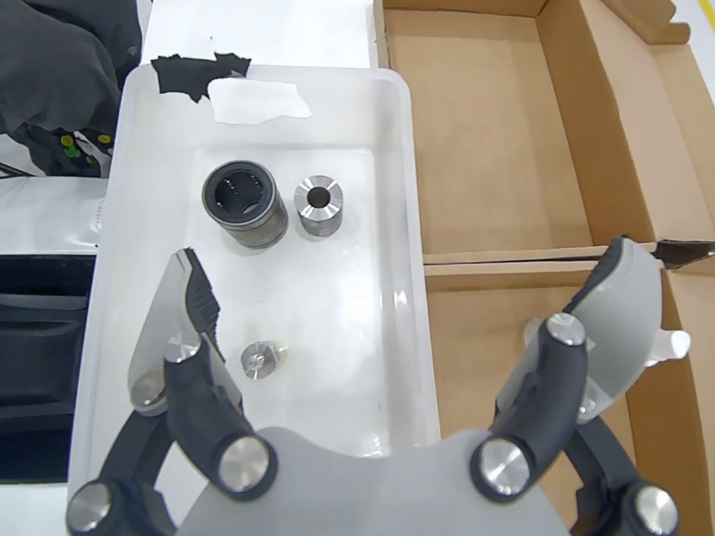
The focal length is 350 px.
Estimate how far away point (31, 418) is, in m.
0.487
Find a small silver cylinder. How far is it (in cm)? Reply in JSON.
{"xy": [242, 199], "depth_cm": 29.6}
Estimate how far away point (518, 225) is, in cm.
34.1
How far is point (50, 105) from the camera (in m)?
0.447
